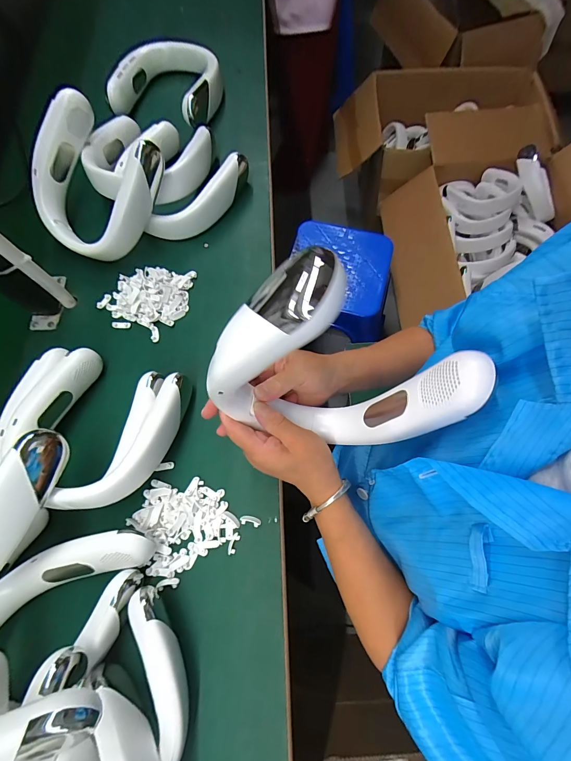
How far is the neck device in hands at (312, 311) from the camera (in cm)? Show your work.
Endpoints: (262, 283), (466, 419)
Actual span: about 19.8 cm
Span in pixels = sqrt((466 - 262)^2 + (419 - 283)^2) = 245 px
Focal length: about 320 px
Distance from the camera = focal length * actual span / span in pixels = 320 * 19.8 / 245 = 25.9 cm
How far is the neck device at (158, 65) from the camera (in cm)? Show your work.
Endpoints: (106, 84), (223, 84)
Actual span: about 22.3 cm
Span in pixels = 223 - 106 = 117 px
Distance from the camera = focal length * actual span / span in pixels = 320 * 22.3 / 117 = 61.0 cm
